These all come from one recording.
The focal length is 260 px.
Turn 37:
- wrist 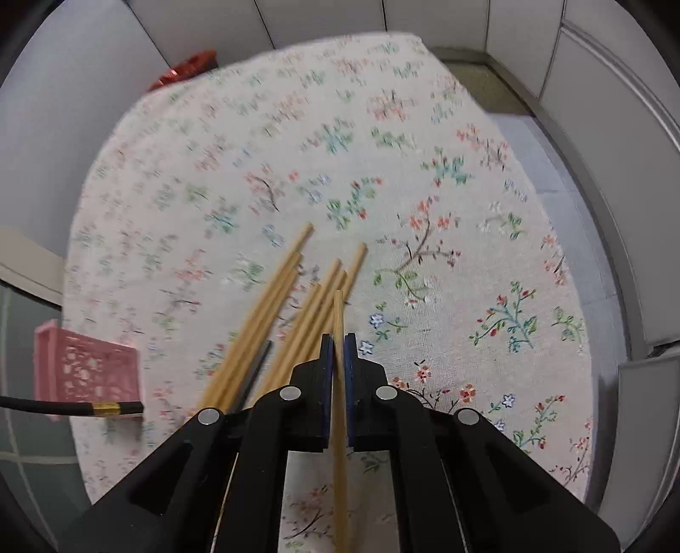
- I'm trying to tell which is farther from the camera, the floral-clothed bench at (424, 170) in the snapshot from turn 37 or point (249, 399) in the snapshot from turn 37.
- the floral-clothed bench at (424, 170) in the snapshot from turn 37
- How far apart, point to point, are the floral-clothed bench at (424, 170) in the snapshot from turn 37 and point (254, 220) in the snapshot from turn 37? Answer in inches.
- 5.8 inches
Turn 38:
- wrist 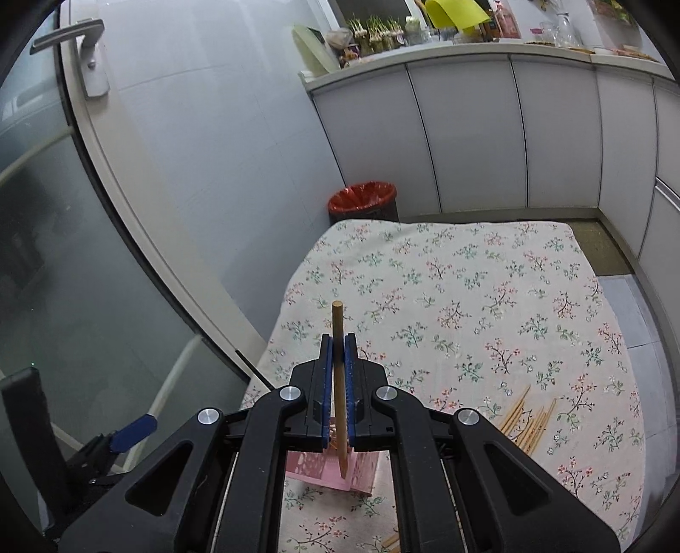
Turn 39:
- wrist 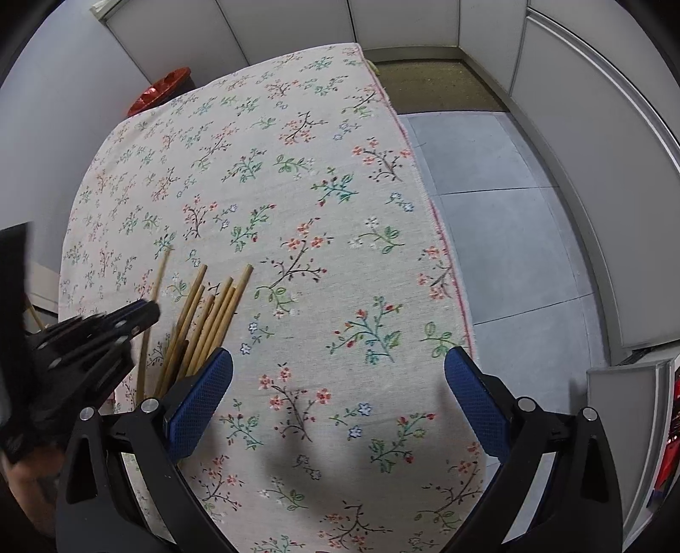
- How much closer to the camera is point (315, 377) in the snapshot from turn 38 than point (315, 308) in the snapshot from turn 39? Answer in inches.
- 3.8 inches
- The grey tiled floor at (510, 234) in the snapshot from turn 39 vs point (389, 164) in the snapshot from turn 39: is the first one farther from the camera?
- yes
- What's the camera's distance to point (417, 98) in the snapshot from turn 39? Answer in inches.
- 26.2 inches
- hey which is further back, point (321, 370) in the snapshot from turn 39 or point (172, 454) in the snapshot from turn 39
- point (321, 370) in the snapshot from turn 39
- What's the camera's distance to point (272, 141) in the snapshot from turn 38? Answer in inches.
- 27.4 inches
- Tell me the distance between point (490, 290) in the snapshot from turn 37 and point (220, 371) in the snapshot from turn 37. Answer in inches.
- 7.6 inches
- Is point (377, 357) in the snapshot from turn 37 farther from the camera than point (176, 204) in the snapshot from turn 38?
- no
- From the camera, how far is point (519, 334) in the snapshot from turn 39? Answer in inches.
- 16.9 inches
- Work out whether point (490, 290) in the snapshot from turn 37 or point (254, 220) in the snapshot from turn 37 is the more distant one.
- point (254, 220) in the snapshot from turn 37
